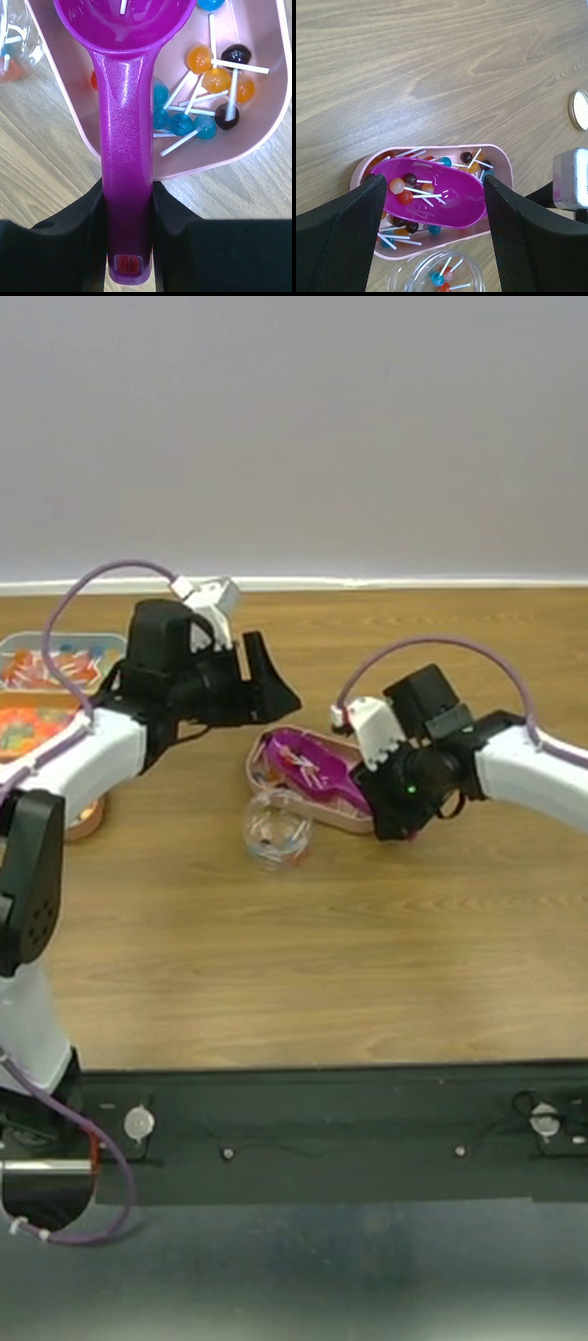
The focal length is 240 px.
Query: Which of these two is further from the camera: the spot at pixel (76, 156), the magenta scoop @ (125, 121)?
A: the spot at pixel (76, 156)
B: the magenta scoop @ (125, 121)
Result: A
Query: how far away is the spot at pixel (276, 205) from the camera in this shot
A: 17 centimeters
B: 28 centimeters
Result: A
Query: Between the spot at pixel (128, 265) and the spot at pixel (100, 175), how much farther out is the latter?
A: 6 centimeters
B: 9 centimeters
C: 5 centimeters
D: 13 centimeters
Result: A
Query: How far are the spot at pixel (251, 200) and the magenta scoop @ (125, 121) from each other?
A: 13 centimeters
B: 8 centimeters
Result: A
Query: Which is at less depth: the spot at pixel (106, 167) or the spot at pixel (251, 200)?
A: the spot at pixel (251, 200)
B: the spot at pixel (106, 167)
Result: B
